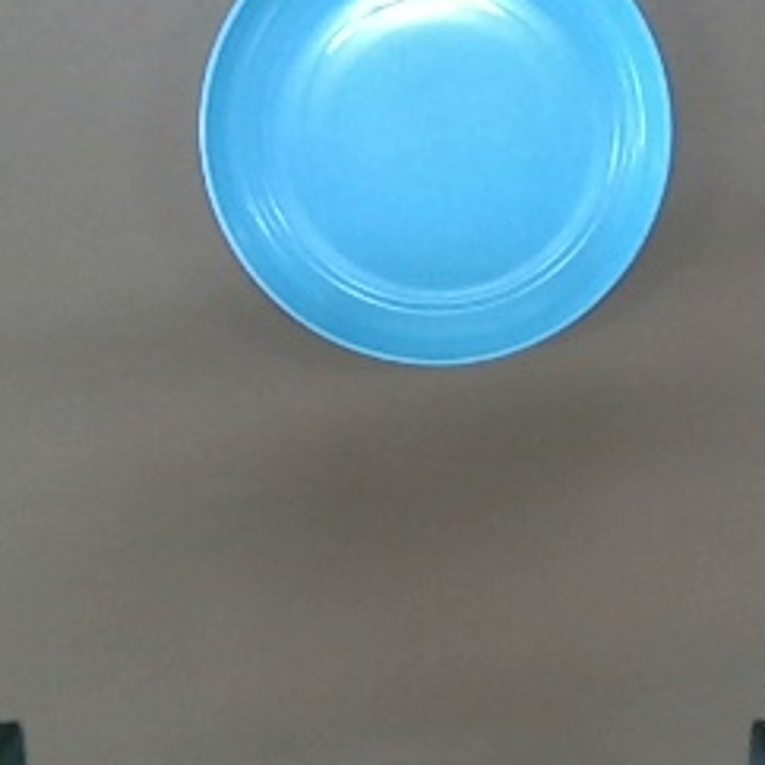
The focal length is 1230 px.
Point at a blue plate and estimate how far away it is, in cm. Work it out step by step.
Location: (434, 112)
Edges: (200, 129), (668, 129)
Size in the image = 668 - 200 = 468 px
Actual size ≈ 19.7 cm
Depth = focal length × actual size / size in the image = 1230 × 19.7 / 468 = 51.8 cm
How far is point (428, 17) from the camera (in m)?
0.522
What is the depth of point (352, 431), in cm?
56.5
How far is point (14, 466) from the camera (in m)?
0.563
